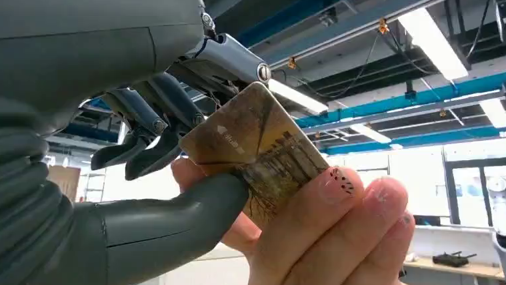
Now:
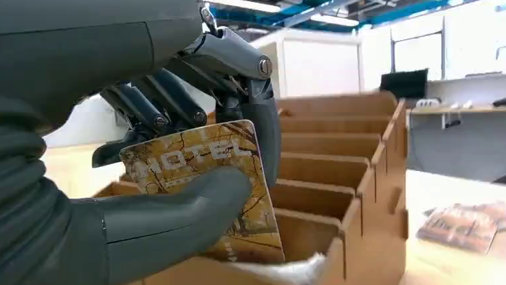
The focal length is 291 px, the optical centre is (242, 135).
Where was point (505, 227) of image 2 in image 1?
out of view
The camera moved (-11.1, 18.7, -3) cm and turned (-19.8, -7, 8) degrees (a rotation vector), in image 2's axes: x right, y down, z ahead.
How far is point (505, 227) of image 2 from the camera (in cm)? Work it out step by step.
Same point in image 1: out of view, so can't triangulate
Depth by eye ≈ 32.4 cm
